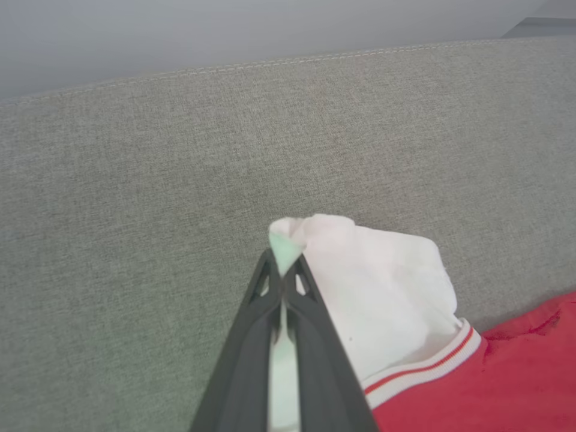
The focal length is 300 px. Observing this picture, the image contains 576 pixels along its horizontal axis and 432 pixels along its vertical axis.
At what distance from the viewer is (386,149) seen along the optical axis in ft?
0.67

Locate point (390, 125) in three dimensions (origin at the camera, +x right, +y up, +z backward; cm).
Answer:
(7.3, 6.4, -20.8)

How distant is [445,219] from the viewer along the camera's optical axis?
200 millimetres

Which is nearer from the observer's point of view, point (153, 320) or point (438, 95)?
point (153, 320)

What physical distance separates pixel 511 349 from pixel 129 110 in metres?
0.28

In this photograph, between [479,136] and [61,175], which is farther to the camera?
[479,136]

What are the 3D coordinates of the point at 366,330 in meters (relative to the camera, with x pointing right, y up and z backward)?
(0.040, -0.059, -0.153)

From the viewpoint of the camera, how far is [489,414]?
17.4 cm

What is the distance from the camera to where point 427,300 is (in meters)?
0.16

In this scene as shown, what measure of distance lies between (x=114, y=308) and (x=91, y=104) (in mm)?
120

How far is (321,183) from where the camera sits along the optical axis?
0.615 feet

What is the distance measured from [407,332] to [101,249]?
0.17m

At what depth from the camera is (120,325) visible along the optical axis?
15.5 centimetres

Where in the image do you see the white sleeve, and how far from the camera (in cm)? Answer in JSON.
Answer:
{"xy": [384, 288], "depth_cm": 15.5}

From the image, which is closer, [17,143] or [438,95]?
[17,143]

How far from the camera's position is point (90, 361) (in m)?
0.15

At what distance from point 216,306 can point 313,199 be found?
0.275 feet

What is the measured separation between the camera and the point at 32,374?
14.5 centimetres
